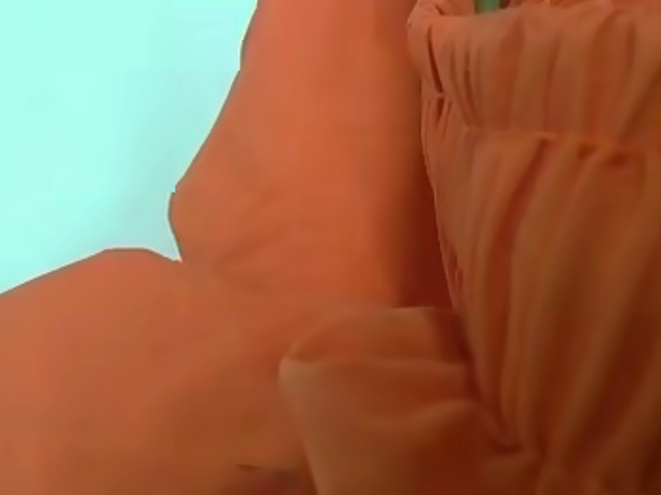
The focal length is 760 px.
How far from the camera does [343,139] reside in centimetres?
13.3

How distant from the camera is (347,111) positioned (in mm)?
137

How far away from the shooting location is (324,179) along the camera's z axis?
0.131 metres

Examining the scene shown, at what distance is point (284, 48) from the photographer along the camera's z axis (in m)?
0.148

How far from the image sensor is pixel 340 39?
0.146 m

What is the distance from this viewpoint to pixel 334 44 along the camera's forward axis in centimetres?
14.6

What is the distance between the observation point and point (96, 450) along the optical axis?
11.8cm

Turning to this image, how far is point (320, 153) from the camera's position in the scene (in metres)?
0.134
